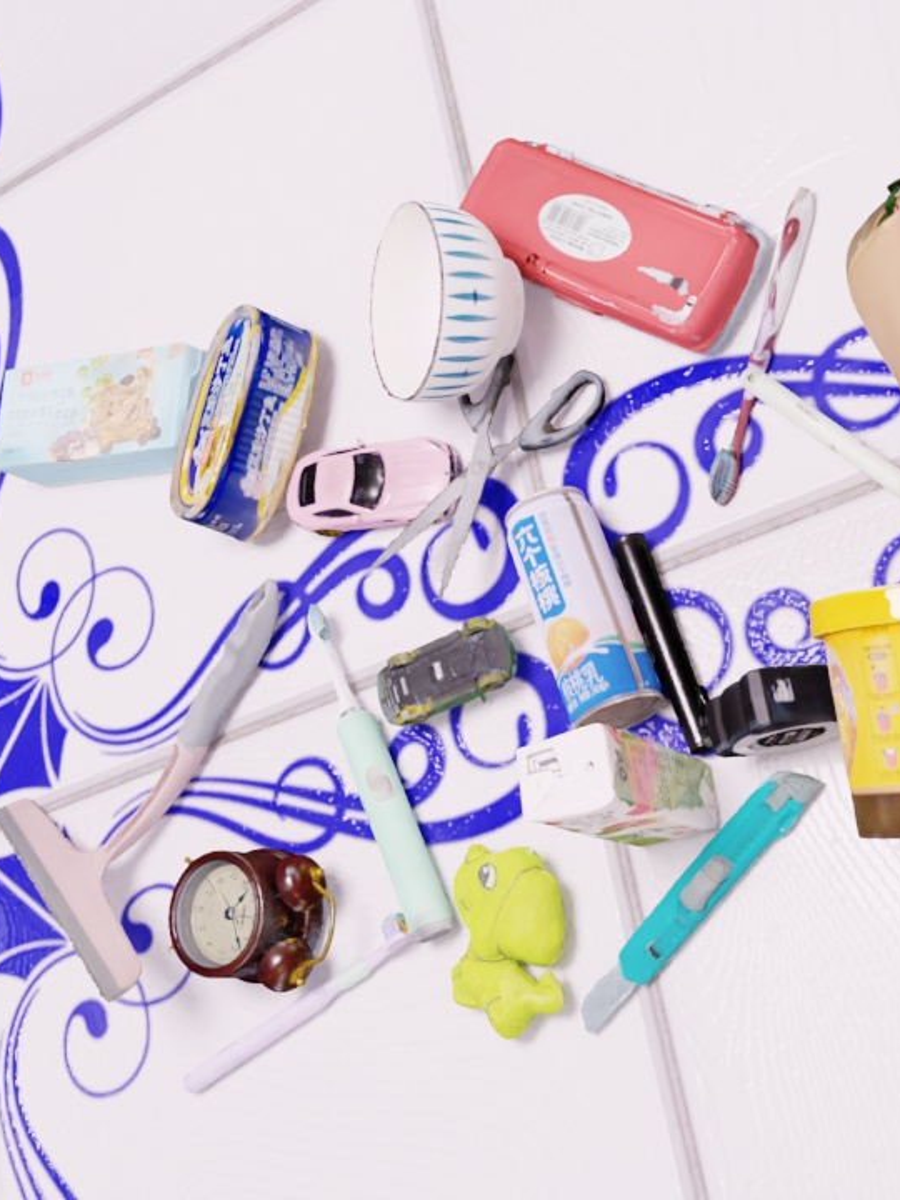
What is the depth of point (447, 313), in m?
0.87
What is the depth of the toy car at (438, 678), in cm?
89.8
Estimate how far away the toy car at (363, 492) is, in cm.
95.5
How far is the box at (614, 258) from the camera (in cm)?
91.0
